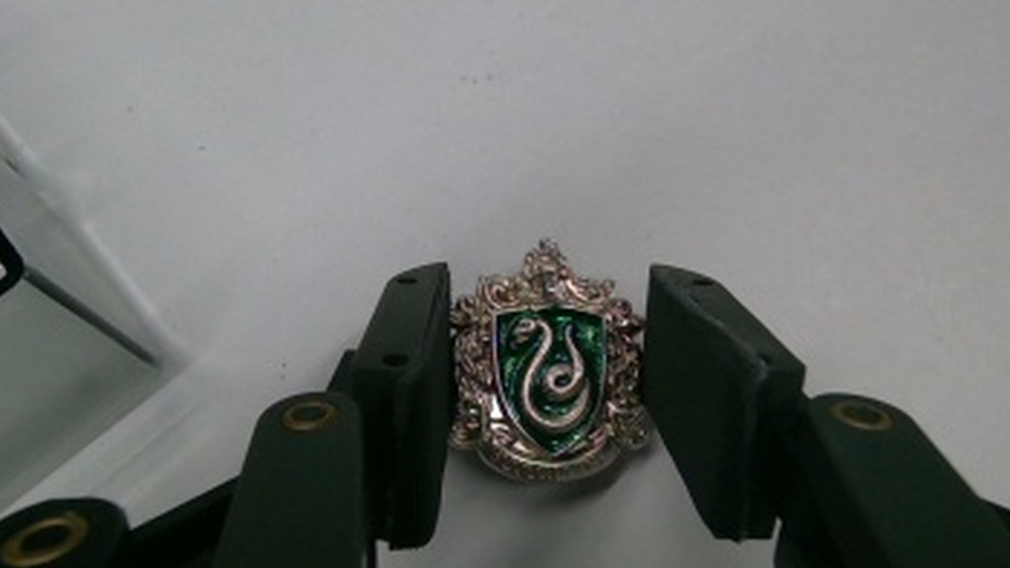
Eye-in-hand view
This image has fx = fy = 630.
Determine the physical width of the green-enamelled silver crest badge at <549, 419>. Use centimeters.
3 cm

